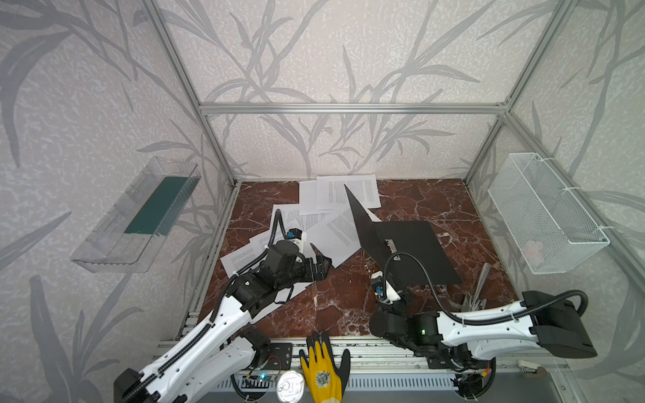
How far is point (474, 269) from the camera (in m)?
0.94
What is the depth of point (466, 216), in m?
1.11
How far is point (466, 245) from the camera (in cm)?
101.2
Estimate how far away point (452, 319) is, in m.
0.53
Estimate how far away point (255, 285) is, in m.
0.53
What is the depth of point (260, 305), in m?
0.52
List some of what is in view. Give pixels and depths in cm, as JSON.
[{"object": "yellow black work glove", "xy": [318, 353], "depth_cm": 73.9}, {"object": "printed paper back underneath", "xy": [307, 190], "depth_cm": 118.9}]
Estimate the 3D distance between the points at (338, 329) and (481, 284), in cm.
53.7
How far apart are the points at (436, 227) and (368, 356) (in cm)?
58.0
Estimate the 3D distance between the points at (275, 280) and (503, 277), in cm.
85.1
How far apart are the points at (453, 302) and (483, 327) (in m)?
0.39
